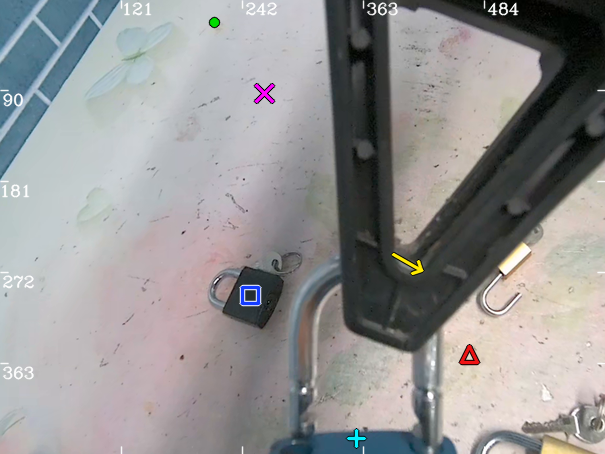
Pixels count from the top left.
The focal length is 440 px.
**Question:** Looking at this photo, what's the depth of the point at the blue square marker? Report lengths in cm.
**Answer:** About 28.6 cm.

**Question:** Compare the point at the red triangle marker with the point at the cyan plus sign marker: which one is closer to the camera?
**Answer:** The point at the cyan plus sign marker is closest.

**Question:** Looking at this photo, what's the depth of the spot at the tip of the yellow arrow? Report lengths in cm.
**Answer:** 7.6 cm from the camera.

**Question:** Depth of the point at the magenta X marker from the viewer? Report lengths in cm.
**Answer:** The point at the magenta X marker sits about 39.9 cm away.

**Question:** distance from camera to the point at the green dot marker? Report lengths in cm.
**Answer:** Somewhere near 49.3 cm.

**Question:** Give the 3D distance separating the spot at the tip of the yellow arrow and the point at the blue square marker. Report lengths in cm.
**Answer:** About 21.9 cm, straight-line.

